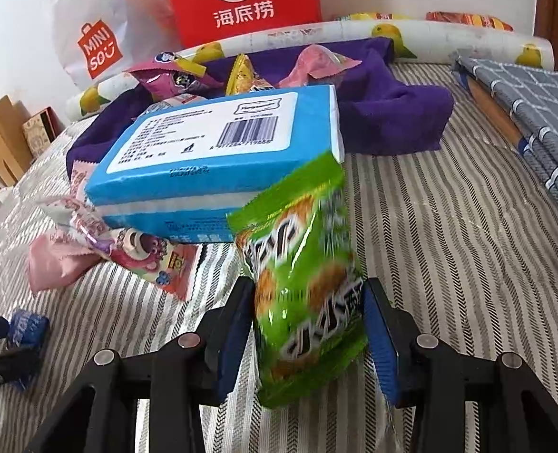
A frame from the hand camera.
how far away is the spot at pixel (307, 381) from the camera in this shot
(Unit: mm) It's about 103 millimeters away.
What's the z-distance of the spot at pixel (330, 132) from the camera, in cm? I'd estimate 13.3 centimeters.
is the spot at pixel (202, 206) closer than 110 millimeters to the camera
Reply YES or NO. NO
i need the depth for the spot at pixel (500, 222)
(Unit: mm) It's about 143 millimeters away.
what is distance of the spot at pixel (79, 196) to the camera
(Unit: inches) About 7.0 inches.
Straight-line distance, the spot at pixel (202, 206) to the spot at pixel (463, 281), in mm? Around 142 millimeters.
